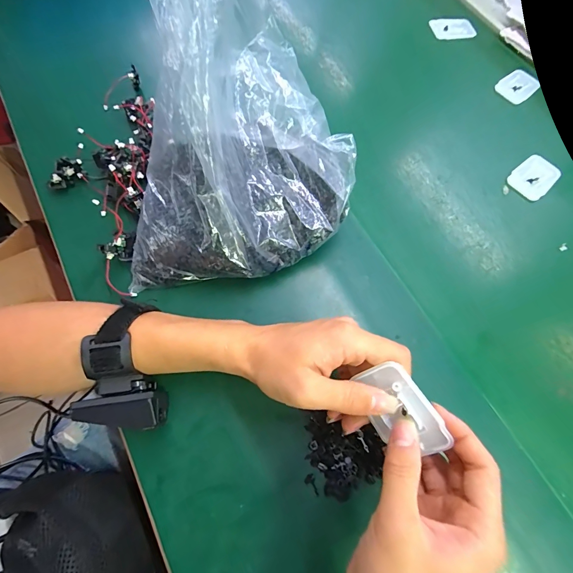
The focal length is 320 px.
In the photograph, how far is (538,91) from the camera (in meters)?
0.464

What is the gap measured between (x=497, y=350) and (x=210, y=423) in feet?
0.930

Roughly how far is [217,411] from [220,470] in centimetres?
4.6

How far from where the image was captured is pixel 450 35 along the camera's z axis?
0.504 meters

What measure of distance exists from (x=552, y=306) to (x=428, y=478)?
24.9cm

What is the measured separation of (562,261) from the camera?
14.39 inches

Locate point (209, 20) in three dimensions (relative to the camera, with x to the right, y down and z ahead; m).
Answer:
(-0.050, -0.172, 0.209)

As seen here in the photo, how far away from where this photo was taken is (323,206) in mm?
309

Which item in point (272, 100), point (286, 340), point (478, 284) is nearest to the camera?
point (286, 340)

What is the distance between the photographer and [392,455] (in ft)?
0.663

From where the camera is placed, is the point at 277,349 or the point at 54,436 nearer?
the point at 277,349

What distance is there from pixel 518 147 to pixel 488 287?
0.709 feet

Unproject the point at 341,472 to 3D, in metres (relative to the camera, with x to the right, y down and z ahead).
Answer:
(0.046, 0.155, 0.269)

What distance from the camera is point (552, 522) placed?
262mm

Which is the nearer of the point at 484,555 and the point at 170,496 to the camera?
the point at 484,555

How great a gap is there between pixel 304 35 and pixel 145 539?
2.223ft

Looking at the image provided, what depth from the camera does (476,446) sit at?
202 mm

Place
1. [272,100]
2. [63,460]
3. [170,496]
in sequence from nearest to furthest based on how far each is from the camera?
[170,496] < [272,100] < [63,460]

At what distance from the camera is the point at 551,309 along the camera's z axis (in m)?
0.349

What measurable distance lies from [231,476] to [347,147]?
0.986 feet

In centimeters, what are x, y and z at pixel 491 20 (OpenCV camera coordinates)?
(32.6, -42.4, 51.5)

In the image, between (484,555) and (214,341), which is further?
(214,341)

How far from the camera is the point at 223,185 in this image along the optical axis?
10.65 inches
